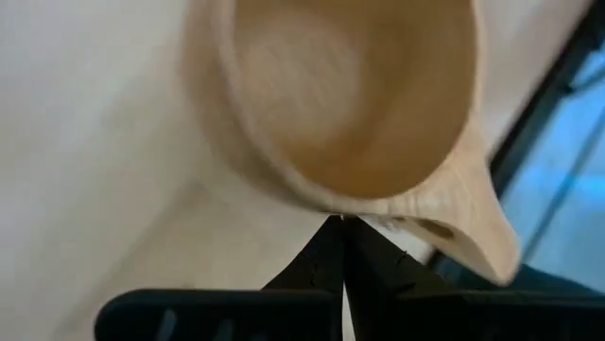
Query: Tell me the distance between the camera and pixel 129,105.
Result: 11.6 centimeters.
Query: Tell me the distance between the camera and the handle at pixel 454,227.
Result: 11.4 centimeters.
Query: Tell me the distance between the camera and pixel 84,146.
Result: 11.1 centimeters.
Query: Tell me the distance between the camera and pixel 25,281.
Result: 10.9 centimeters.
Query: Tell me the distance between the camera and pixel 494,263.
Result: 12.4 centimeters.
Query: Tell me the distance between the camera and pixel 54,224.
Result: 11.0 centimeters.
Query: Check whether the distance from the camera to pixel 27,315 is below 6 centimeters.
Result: Nope.
